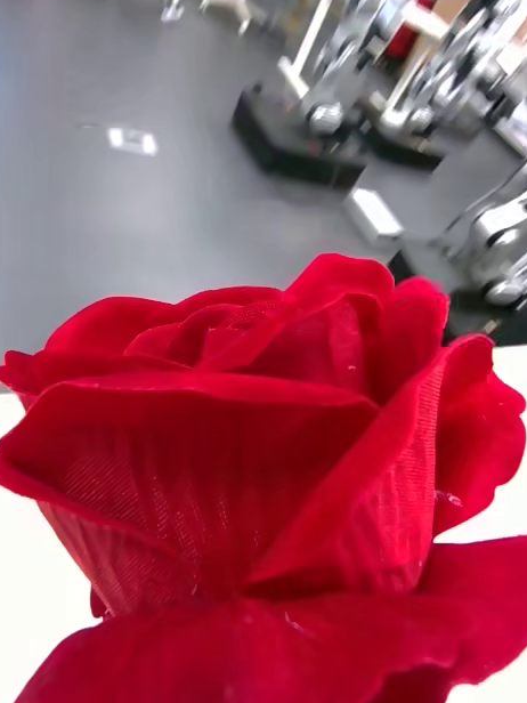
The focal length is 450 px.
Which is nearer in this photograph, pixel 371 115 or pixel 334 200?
pixel 334 200

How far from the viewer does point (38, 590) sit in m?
0.336

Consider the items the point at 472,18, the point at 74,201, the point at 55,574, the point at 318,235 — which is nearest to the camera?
the point at 55,574

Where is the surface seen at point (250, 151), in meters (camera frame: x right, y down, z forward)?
(-0.079, -1.205, 2.668)

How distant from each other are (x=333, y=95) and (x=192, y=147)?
0.898 m

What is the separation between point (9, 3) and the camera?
8.594 ft

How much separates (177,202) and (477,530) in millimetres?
1904

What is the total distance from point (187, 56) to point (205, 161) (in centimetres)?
140.0

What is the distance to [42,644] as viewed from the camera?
1.043 feet

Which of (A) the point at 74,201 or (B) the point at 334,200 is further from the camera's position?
(B) the point at 334,200

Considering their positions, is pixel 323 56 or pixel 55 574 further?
pixel 323 56

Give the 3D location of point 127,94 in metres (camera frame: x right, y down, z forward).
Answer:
(-0.777, -1.469, 2.515)

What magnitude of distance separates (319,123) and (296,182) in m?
0.387

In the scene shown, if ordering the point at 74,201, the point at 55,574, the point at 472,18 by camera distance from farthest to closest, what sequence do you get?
1. the point at 472,18
2. the point at 74,201
3. the point at 55,574

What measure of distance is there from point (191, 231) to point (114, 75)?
1.345m

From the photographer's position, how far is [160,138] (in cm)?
236.4

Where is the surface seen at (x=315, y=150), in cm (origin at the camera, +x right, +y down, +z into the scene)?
(30.8, -119.8, 263.6)

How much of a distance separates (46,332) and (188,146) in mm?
1508

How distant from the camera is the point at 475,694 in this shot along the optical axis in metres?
0.426

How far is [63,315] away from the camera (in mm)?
1461

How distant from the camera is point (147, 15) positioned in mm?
3394

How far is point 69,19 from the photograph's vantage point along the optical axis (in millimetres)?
2814

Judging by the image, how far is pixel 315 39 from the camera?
148.11 inches
